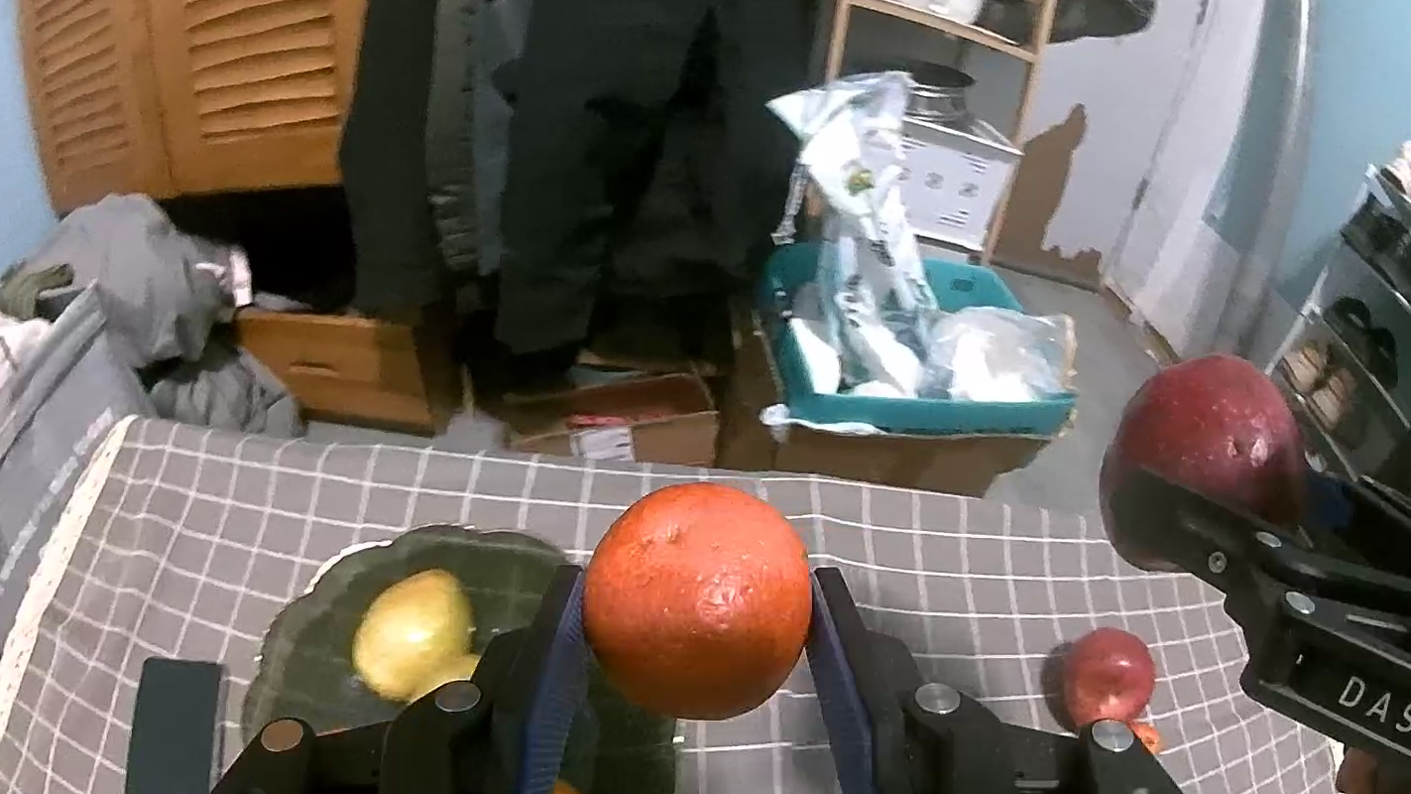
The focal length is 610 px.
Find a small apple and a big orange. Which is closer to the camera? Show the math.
Small apple: at (1107, 679), depth ≈ 30.3 cm
Big orange: at (699, 585), depth ≈ 9.8 cm
Compare the depths: 9.8 < 30.3
Closer to the camera: big orange
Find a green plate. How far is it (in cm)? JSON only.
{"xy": [617, 750], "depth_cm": 29.5}
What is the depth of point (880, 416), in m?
0.577
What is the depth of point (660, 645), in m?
0.096
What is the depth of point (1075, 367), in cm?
134.9
